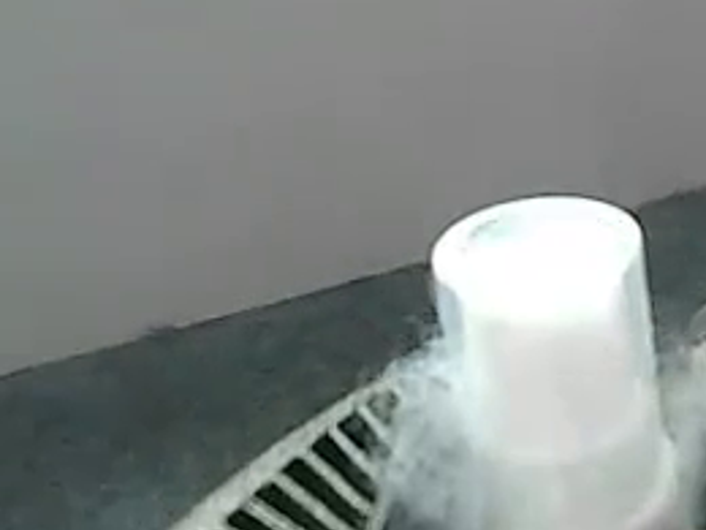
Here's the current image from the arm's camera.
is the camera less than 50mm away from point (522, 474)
No.
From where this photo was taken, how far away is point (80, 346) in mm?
About 493mm.
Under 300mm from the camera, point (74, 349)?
No.
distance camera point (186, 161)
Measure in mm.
About 483mm.
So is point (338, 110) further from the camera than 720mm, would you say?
No.
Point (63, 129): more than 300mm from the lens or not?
Yes.
